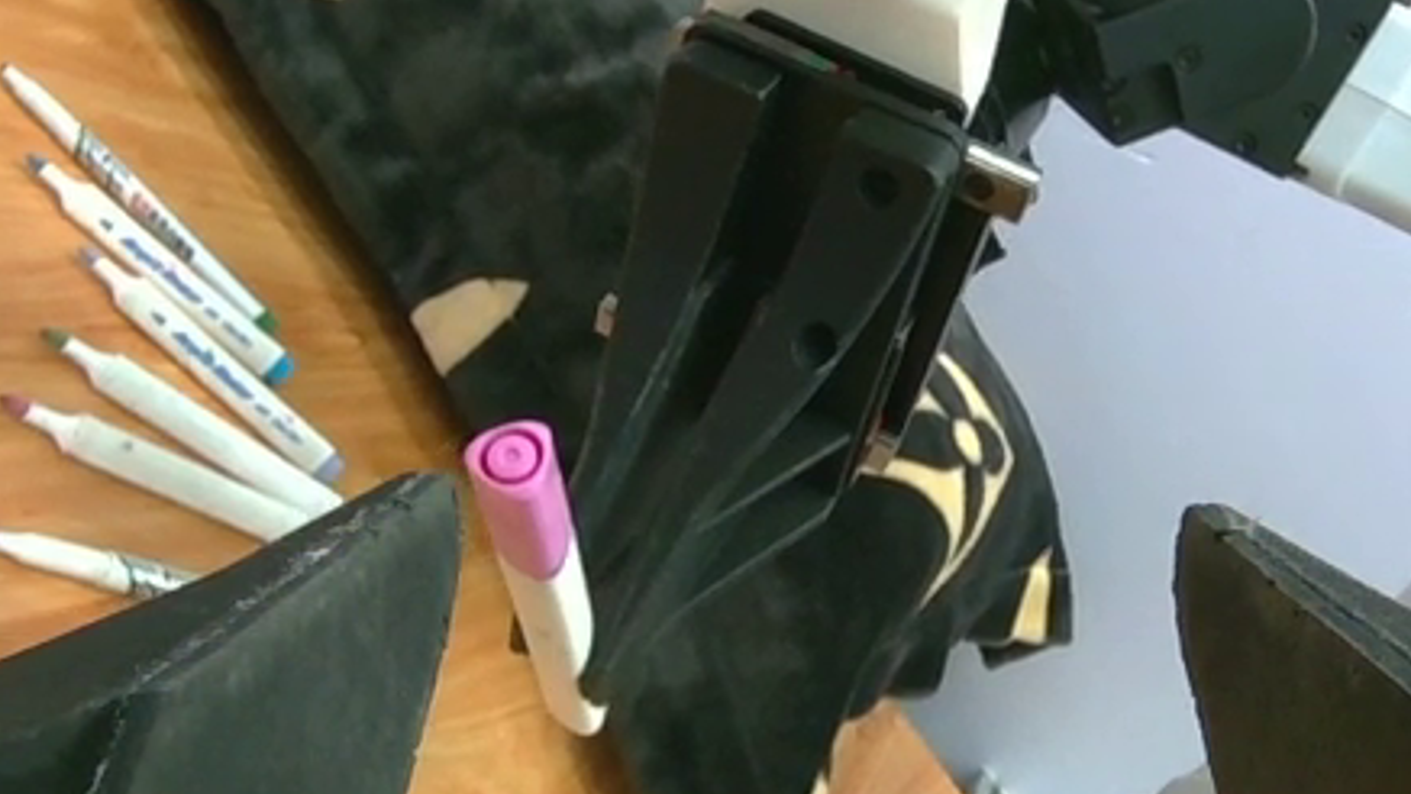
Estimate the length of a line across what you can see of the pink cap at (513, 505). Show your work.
Actual size ≈ 1.2 cm
Opposite edges: (485, 514), (563, 491)
Size in pixels = sqrt((563 - 485)^2 + (514 - 491)^2) = 81 px
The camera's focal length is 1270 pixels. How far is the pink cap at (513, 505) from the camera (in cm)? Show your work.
Distance from the camera = focal length * actual size / size in pixels = 1270 * 1.2 / 81 = 18.8 cm
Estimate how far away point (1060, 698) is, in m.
0.83
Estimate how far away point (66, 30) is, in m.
0.50
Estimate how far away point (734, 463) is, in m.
0.24
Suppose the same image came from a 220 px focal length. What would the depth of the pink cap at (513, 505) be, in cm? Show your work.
Distance from the camera = focal length * actual size / size in pixels = 220 * 1.2 / 81 = 3.3 cm
